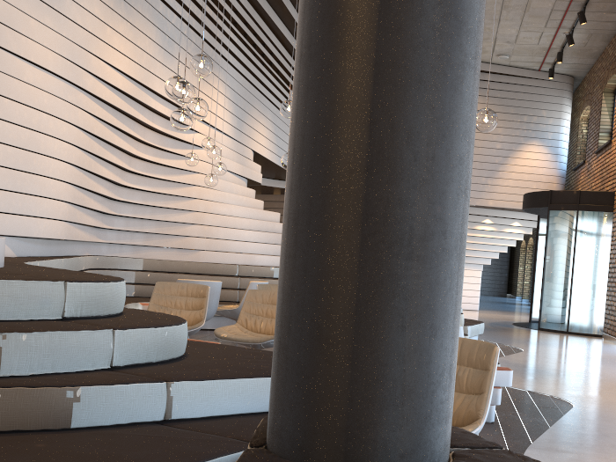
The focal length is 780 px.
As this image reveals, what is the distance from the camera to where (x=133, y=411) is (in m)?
3.07

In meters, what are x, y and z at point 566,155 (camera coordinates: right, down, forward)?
(6.52, -1.91, 19.41)

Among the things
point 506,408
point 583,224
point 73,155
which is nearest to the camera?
point 506,408

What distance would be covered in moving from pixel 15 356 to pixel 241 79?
1017 cm

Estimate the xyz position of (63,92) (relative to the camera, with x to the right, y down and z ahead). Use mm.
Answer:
(-2191, -1234, 7220)

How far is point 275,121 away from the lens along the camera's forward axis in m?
15.2

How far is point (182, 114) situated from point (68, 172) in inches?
86.4

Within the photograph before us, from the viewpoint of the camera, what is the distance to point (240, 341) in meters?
6.57

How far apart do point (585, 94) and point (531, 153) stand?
194 centimetres

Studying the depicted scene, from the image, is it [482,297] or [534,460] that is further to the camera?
[482,297]

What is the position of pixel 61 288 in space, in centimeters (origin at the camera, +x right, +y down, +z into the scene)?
(-108, 25, 345)

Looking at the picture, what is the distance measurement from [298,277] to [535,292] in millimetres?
16755

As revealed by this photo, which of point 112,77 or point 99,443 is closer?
point 99,443

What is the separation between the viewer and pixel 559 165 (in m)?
19.3

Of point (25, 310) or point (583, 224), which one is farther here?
point (583, 224)

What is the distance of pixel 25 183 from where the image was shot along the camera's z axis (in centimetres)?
664

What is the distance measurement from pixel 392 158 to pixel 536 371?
7736 millimetres

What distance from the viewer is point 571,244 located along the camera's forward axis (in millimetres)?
14738

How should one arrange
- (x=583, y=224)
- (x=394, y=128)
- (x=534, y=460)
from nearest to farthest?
(x=394, y=128) → (x=534, y=460) → (x=583, y=224)

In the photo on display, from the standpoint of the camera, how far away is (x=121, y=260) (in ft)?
34.5

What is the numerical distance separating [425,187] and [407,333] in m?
0.27

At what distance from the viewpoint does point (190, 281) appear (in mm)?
8397

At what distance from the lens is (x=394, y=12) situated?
1417 millimetres
